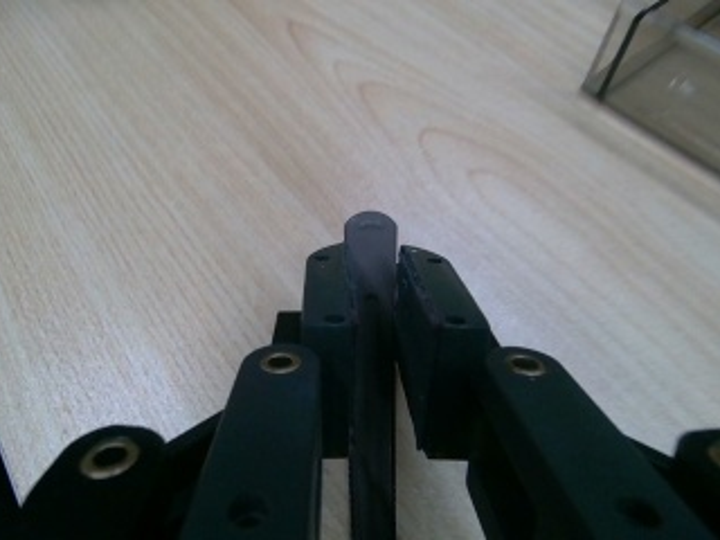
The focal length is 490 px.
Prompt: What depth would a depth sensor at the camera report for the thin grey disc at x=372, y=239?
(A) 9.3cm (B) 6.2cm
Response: A

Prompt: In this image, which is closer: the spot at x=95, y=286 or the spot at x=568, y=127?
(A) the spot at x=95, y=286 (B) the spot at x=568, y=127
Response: A

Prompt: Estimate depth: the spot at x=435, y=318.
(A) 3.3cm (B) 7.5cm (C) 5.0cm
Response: B

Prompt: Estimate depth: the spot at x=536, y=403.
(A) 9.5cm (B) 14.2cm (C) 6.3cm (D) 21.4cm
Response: C

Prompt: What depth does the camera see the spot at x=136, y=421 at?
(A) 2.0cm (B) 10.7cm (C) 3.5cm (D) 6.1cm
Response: B

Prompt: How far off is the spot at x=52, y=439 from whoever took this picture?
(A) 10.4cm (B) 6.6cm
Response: A

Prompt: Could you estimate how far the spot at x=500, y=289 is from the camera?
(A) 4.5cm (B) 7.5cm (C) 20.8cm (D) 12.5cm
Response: D

